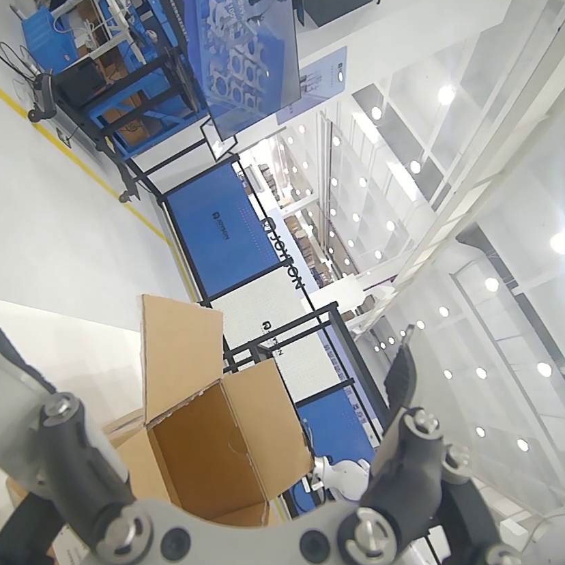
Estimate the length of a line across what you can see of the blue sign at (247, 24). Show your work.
Physical span ≈ 75.1 cm
Opposite edges: (185, 52), (291, 6)
Span in the image = √((291 - 185)² + (52 - 6)²) = 116 px
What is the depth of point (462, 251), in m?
5.43
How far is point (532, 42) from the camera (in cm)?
300.1
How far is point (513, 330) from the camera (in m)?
5.01
